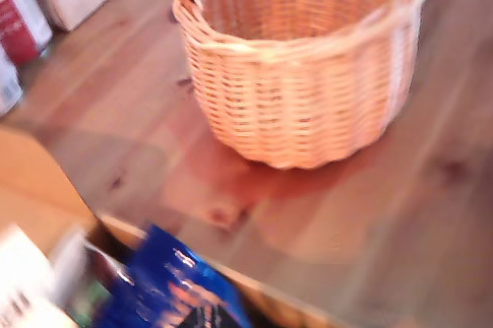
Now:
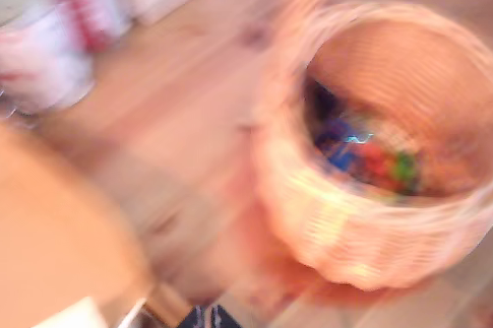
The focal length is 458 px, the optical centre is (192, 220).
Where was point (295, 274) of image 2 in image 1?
[251, 186]
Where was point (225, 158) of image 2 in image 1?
[165, 110]
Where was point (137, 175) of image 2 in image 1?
[85, 146]
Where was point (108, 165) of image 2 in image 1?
[55, 145]
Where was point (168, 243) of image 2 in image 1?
[125, 192]
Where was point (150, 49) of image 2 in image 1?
[78, 46]
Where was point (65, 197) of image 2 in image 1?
[2, 145]
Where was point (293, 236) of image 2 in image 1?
[236, 136]
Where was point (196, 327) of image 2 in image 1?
on the gripper
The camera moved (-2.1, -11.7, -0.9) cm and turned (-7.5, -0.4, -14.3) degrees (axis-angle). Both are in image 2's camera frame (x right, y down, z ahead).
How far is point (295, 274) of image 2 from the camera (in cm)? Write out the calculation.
Match in image 1: (251, 186)
Lens distortion: small
Without the rotation = (251, 186) rotated by (7.5, 0.4, 14.3) degrees = (269, 142)
Parallax in y = 142 - 274 = -132 px
Pixels from centre = 142 - 220 = -78 px
Depth = (focal length × move down - pixels from centre × move ahead) / parallax = (458 × (-11.7) - (-78) × (-0.9)) / (-132) = (-5358.6 - 70.2) / (-132) = -5428.8 / (-132) = 41.1 cm
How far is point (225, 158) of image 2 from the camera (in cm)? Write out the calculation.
Match in image 1: (165, 110)
Lens distortion: small
Without the rotation = (165, 110) rotated by (7.5, 0.4, 14.3) degrees = (204, 42)
Parallax in y = 42 - 158 = -116 px
Pixels from centre = 42 - 220 = -178 px
Depth = (focal length × move down - pixels from centre × move ahead) / parallax = (458 × (-11.7) - (-178) × (-0.9)) / (-116) = (-5358.6 - 160.2) / (-116) = -5518.8 / (-116) = 47.6 cm
